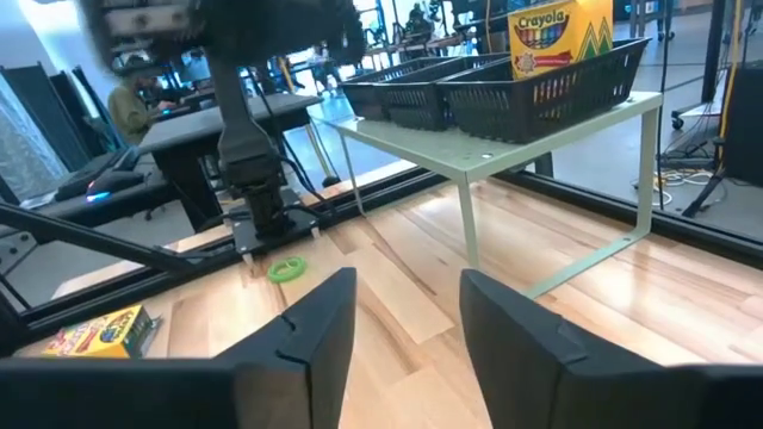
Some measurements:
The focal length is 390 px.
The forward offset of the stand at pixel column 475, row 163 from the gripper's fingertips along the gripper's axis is 205 mm.
